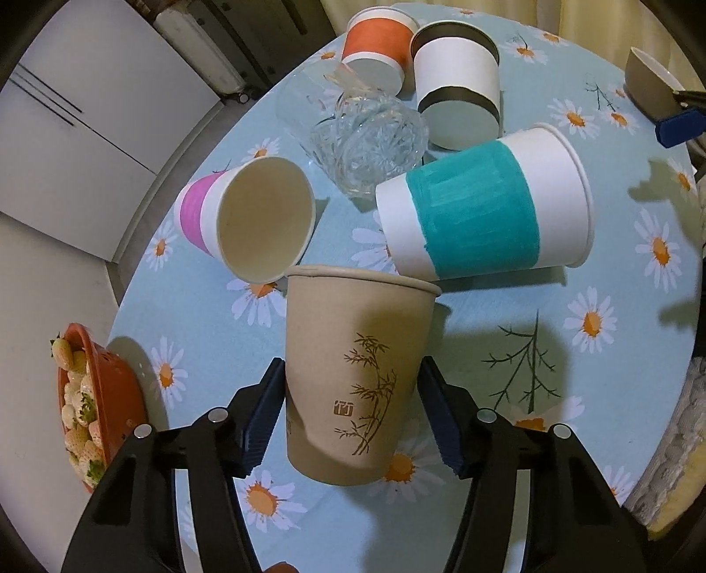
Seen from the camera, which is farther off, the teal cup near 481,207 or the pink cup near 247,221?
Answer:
I'd go with the pink cup.
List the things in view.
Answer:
Paper cups, clear glass, bowl, orange container of strawberry-like items, floral tablecloth, white cabinet, gripper
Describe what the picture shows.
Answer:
A black two-fingered gripper is positioned around a tan paper cup with a bamboo design, above a blue daisy-patterned tablecloth holding other paper cups and a clear glass.
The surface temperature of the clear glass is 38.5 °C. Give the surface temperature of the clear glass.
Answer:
38.5 °C
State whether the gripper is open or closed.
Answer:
Open, around a cup
